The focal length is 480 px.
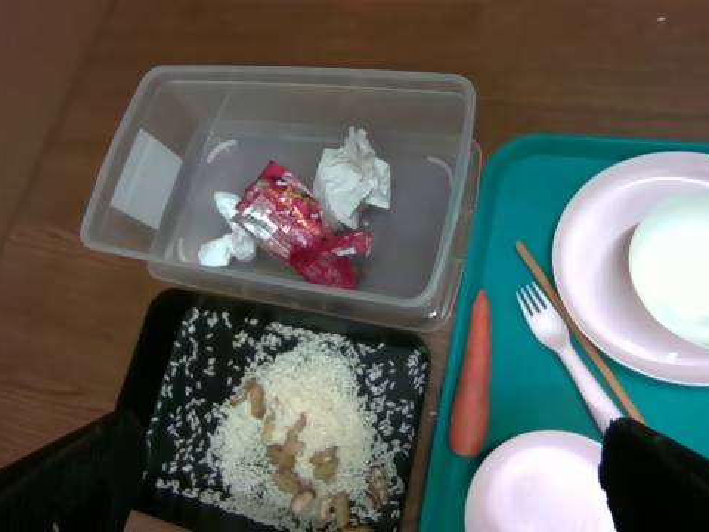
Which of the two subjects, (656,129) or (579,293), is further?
(656,129)

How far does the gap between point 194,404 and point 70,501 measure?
0.401m

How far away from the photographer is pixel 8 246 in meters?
0.584

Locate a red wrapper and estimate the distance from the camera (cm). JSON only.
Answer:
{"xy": [288, 222], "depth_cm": 43.1}

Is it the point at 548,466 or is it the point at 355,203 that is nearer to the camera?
the point at 548,466

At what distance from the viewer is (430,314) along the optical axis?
0.409 m

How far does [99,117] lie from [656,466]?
2.239ft

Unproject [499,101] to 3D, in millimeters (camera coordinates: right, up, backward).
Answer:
(142, 160, -461)

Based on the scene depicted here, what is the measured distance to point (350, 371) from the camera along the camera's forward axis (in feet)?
1.374

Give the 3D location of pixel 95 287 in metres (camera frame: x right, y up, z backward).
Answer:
(-0.280, -0.023, -0.528)

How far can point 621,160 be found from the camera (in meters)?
0.405

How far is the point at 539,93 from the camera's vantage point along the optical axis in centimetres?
45.1

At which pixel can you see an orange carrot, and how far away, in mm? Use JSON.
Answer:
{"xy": [470, 371], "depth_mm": 372}

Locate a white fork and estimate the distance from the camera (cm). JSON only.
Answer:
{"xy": [562, 352], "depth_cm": 36.6}

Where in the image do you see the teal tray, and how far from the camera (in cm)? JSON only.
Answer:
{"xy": [510, 194], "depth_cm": 42.5}

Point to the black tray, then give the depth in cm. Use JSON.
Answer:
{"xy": [175, 387], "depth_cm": 46.2}

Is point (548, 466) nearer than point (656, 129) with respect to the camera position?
Yes

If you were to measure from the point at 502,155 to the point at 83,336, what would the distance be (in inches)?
18.11

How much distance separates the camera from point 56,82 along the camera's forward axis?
0.624 meters

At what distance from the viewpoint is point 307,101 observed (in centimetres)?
43.4

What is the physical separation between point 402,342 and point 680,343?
215 millimetres

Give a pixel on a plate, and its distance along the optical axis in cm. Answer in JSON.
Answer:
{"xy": [594, 251], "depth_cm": 38.6}

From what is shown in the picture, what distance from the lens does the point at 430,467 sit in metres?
0.365
